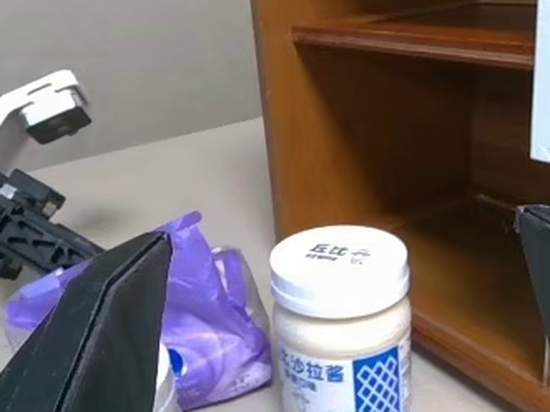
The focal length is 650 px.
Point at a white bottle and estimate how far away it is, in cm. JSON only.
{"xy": [339, 276], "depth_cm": 24.0}
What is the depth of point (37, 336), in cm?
7.9
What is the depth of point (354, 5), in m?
0.413
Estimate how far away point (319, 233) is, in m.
0.273
